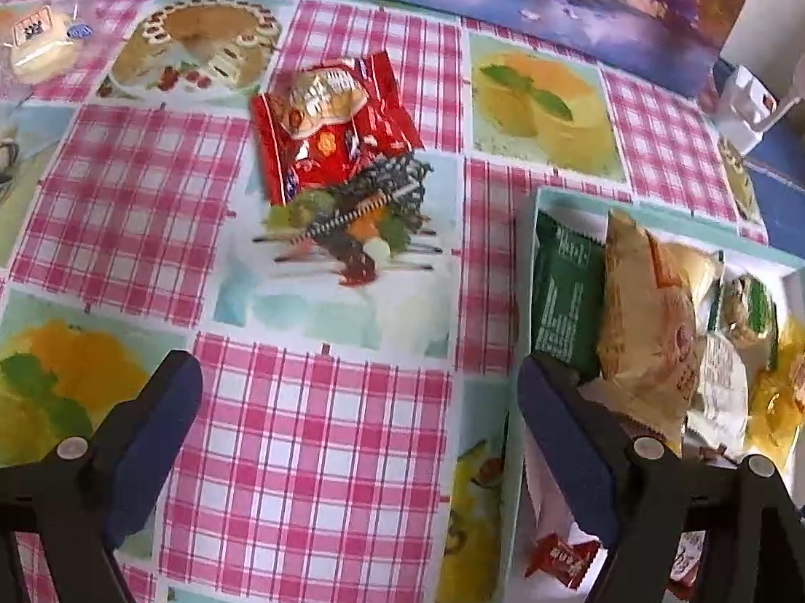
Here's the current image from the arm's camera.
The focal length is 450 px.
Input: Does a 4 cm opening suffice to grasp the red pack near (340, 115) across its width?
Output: no
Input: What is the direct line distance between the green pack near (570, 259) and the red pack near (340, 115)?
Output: 13.5 cm
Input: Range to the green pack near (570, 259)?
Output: 20.5 cm
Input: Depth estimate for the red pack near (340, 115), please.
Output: 21.4 cm
